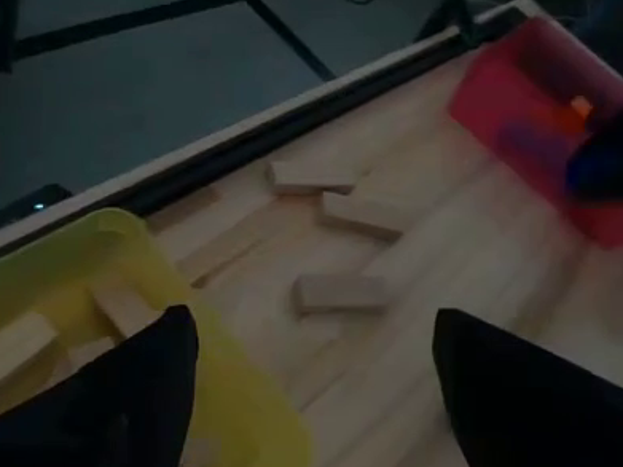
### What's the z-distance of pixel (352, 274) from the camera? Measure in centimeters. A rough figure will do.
~42 cm

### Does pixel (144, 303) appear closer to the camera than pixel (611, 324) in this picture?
yes

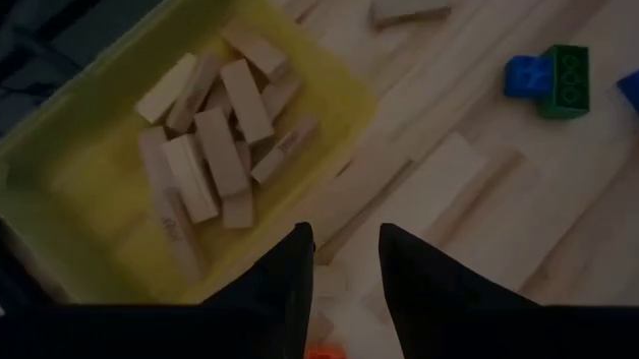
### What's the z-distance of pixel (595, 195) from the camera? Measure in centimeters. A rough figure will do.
~30 cm

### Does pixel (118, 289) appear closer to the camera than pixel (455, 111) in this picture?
yes

